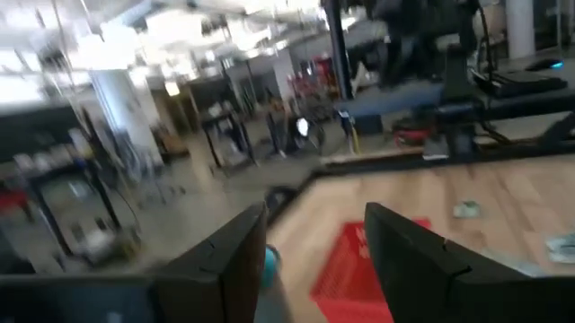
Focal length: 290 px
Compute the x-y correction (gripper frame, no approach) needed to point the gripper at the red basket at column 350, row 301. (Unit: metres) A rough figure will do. 0.05 m to the right, 0.16 m down.
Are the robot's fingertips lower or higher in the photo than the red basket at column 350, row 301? Higher.
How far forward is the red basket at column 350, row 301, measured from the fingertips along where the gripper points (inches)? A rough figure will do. Around 5 in.
